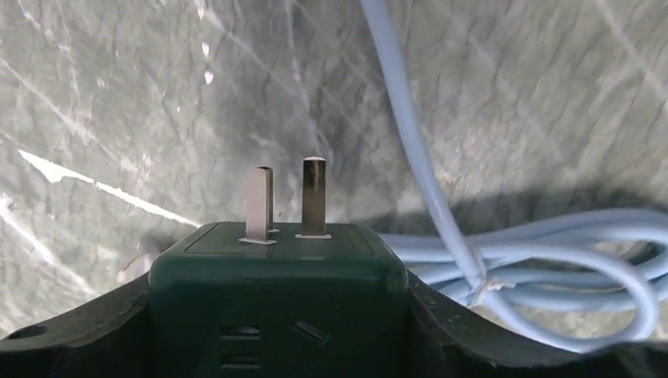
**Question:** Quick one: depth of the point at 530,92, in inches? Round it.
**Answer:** 7 in

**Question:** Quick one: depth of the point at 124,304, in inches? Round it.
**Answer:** 3 in

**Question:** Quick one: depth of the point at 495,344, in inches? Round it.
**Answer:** 3 in

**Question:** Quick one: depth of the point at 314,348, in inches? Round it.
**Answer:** 3 in

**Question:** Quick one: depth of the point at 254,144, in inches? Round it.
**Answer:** 7 in

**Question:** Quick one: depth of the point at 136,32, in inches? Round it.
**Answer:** 6 in

